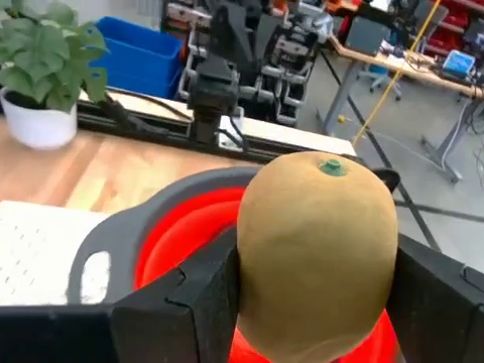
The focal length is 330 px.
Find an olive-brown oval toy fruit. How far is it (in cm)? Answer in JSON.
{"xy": [319, 232], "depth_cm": 8.0}
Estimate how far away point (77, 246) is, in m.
0.269
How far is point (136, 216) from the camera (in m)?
0.213
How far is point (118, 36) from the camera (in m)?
2.176
